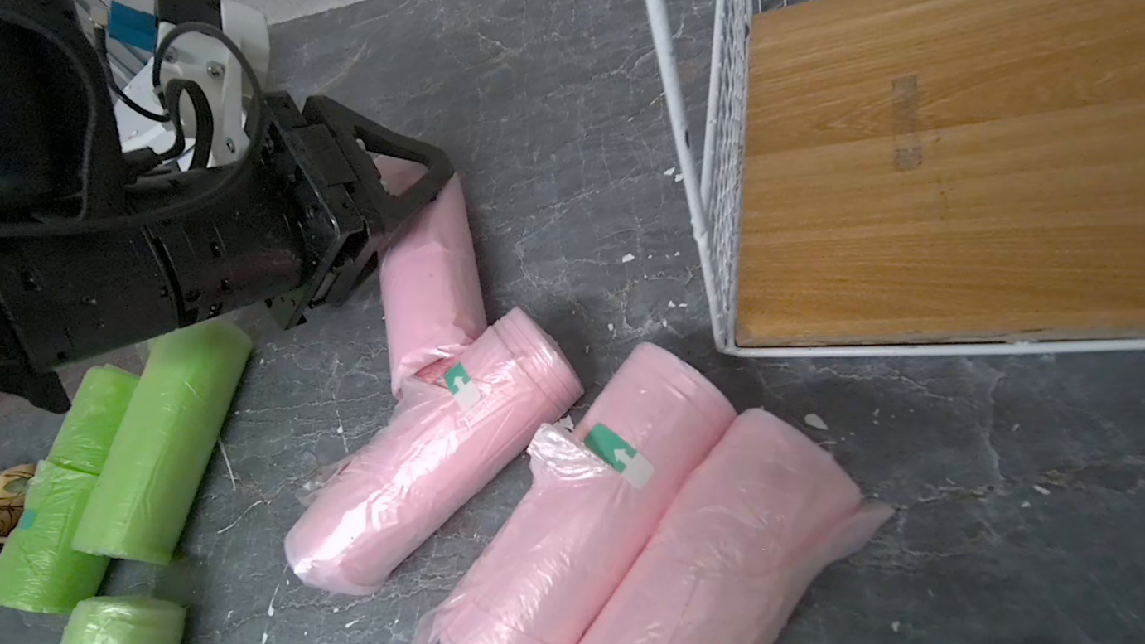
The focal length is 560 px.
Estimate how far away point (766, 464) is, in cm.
17.8
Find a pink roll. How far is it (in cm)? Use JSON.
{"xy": [527, 601], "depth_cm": 19.5}
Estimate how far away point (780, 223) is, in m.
0.253
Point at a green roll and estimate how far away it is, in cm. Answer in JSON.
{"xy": [146, 490], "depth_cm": 30.2}
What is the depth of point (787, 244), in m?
0.248
